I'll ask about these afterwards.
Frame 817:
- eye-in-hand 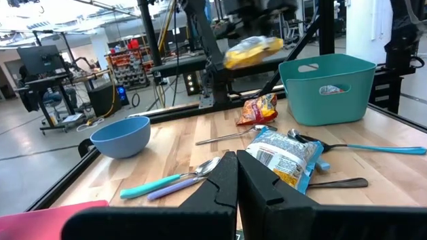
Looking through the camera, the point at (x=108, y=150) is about 20.1 in away.
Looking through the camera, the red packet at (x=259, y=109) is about 22.8 in away.
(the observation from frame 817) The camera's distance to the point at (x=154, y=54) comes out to 45.8 in.
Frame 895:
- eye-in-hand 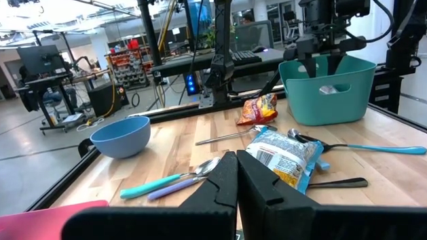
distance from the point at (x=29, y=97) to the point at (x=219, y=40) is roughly 145.5 in
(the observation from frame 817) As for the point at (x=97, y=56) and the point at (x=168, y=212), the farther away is the point at (x=97, y=56).
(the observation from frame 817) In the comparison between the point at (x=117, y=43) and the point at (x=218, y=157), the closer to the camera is the point at (x=218, y=157).
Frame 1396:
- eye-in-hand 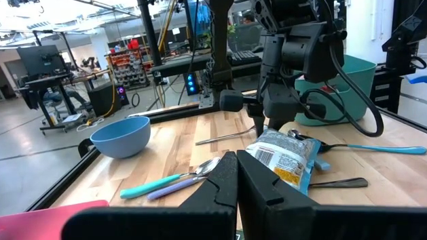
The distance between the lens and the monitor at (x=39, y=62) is 119.2 in.
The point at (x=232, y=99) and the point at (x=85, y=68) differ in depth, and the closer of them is the point at (x=232, y=99).
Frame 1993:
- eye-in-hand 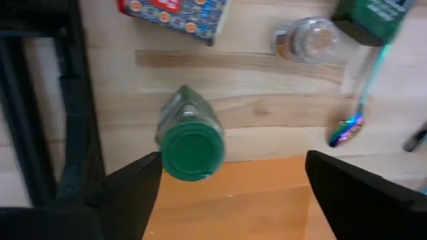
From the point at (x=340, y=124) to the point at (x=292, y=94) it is 3.2 in.
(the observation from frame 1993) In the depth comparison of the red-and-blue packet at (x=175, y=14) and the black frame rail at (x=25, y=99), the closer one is the red-and-blue packet.
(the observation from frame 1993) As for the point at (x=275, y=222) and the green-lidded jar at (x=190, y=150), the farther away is the point at (x=275, y=222).
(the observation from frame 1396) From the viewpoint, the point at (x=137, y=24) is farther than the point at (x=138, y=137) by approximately 159.2 in.
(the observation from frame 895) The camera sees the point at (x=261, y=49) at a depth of 61.6 in.
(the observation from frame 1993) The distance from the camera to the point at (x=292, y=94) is 10.1 in.
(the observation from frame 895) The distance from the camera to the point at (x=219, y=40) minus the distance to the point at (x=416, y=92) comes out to -57.3 in.
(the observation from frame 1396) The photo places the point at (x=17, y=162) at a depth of 98.6 in.
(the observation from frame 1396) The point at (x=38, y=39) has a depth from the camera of 150.3 in.
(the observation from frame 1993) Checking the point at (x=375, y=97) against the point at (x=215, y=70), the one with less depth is the point at (x=215, y=70).
